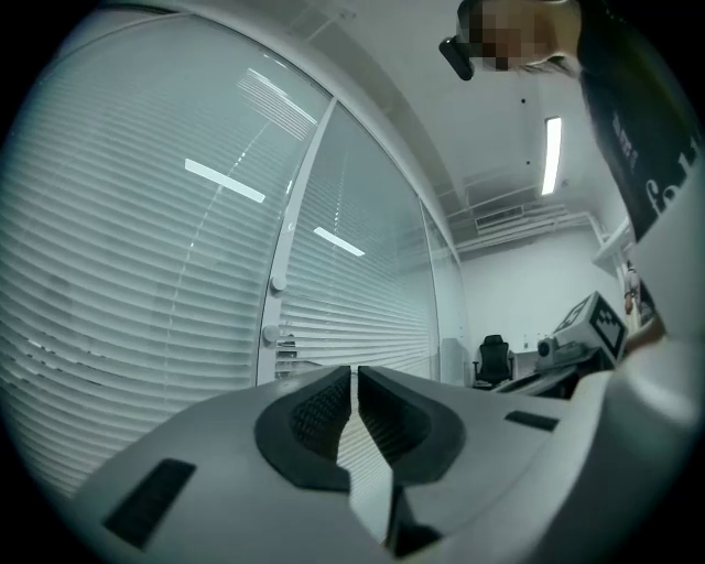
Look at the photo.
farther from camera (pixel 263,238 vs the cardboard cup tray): Cardboard cup tray not visible
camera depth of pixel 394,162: 1275 mm
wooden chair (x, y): Wooden chair not found
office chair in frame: Yes
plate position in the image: No plate visible
